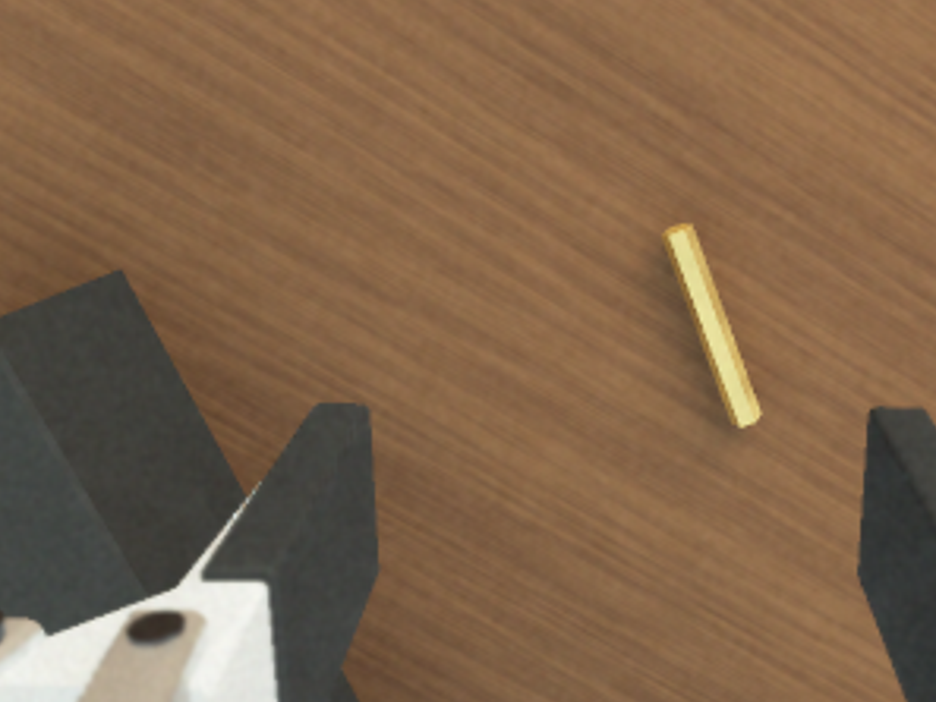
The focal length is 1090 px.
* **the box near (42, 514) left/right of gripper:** left
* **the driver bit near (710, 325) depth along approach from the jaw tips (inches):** 1.7
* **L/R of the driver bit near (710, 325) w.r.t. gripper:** right
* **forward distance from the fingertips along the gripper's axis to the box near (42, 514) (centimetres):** 1.3
